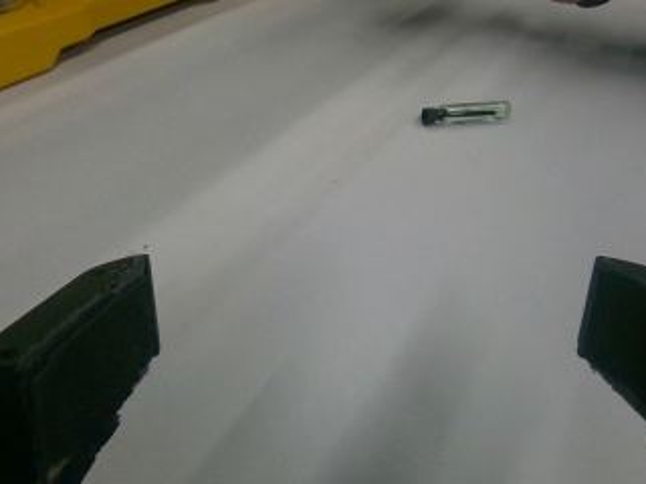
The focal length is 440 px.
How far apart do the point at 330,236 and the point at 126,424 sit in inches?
3.75

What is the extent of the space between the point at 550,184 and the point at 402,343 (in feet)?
0.405

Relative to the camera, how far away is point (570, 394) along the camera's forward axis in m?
0.146

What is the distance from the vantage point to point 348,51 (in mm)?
270

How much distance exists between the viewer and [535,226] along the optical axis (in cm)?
19.5

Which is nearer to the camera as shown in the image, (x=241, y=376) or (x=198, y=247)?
(x=241, y=376)

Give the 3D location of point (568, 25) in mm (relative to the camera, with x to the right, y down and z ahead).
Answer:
(192, -170, 337)

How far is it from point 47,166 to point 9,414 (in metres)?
0.157

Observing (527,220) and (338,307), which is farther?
(527,220)

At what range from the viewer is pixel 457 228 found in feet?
0.615

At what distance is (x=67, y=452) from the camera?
0.202ft

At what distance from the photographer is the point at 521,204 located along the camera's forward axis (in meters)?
0.202

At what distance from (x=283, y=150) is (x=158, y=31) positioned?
12.4 cm

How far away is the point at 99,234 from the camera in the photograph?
163 mm

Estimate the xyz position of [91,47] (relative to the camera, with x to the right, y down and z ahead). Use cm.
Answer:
(-12.6, -10.6, 23.9)

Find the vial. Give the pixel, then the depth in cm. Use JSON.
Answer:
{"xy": [467, 111], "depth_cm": 23.2}

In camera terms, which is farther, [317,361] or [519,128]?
[519,128]

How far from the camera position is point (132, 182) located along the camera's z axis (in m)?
0.182
